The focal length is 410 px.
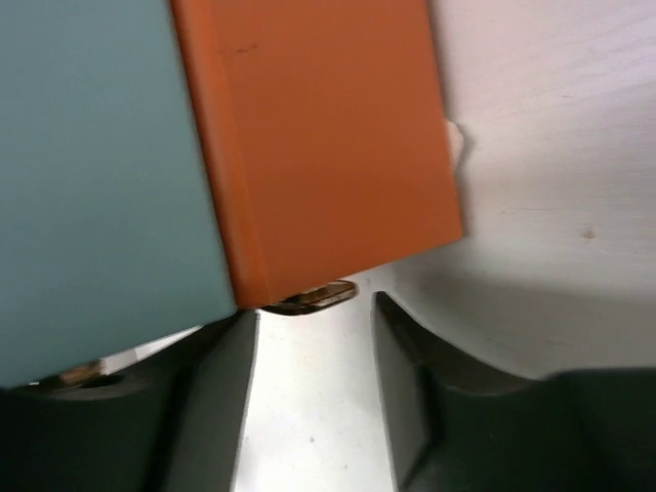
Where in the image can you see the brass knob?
[313,297]

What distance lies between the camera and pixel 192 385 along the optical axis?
78 millimetres

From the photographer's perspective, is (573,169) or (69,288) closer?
(69,288)

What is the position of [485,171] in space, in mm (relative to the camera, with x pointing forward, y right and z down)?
(116, 45, -22)

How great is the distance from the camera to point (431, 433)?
6.4cm

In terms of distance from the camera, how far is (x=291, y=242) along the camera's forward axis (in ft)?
0.28

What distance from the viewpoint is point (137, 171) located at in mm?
69

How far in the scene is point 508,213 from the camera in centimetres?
11.3

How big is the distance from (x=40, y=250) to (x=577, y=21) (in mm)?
116

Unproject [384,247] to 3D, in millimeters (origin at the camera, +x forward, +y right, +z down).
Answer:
(100, 14, 0)

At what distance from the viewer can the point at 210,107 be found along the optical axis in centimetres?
7.6

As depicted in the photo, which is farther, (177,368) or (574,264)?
(574,264)

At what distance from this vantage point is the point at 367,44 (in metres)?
0.10

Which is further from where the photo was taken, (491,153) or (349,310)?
(349,310)

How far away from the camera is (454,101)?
0.12 meters

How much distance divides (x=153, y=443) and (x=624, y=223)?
0.346ft
